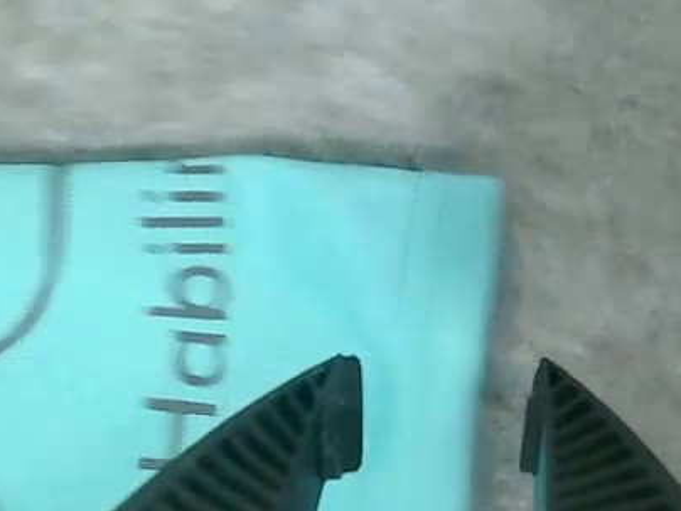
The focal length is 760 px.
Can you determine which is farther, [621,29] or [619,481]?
[621,29]

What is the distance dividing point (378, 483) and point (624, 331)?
0.073 m

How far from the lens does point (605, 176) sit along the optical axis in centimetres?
17.8

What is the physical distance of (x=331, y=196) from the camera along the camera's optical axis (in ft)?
0.594

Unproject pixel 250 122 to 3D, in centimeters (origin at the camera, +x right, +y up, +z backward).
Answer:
(-2.1, 3.1, -18.3)

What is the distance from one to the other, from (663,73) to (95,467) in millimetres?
168

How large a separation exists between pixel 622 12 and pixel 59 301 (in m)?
0.150

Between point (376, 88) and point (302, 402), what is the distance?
3.39 inches

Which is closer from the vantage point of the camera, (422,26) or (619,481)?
(619,481)

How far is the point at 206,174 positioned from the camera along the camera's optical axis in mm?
184

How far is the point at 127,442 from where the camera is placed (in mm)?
194

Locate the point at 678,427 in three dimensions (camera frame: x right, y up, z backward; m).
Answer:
(0.086, -0.044, -0.187)

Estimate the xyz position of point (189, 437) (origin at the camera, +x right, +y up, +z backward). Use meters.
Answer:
(-0.037, -0.045, -0.193)

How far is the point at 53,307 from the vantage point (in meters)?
0.191

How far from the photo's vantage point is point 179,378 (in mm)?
191

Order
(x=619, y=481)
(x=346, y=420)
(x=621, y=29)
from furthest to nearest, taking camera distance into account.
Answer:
(x=621, y=29) > (x=346, y=420) > (x=619, y=481)

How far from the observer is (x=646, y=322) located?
18.3cm

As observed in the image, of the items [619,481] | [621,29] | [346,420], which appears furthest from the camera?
[621,29]

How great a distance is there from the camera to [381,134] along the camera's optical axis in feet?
0.592

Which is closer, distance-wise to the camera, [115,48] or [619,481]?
[619,481]

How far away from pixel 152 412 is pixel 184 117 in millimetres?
72

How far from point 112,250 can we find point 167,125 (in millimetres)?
33

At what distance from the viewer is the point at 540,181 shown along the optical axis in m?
0.179
